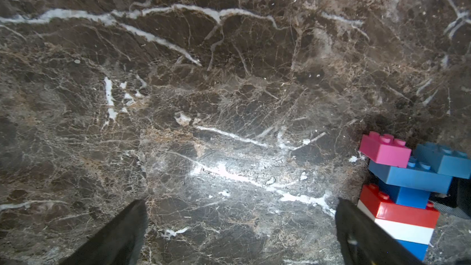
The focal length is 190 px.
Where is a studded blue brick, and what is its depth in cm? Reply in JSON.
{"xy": [450, 162], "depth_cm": 17.8}
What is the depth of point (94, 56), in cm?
17.9
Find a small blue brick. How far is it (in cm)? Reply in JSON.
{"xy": [416, 176], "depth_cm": 18.6}
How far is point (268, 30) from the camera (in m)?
0.193
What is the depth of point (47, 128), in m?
0.185
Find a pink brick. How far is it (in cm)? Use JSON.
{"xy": [384, 149], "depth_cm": 18.8}
